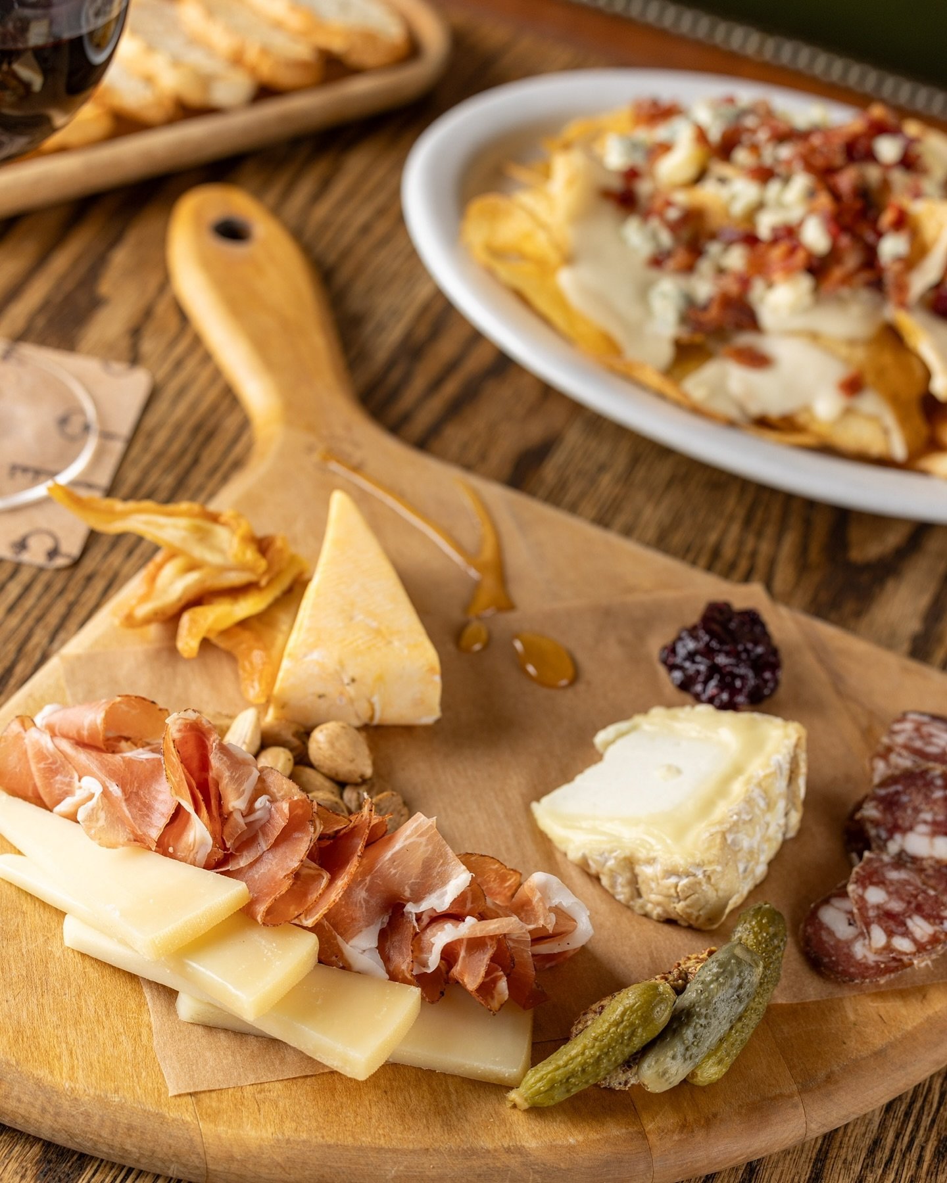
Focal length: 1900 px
Input: The soft brie wedge located at column 682, row 808 width in m?
Output: 0.049 m.
Input: What's the distance from my viewpoint to the triangular cheese wedge located at column 356, row 639 in m?
Output: 0.442 m.
Input: Give me the range from the camera to the pale yellow cheese slice located at column 432, row 1035. In m, please.
Output: 0.389 m.
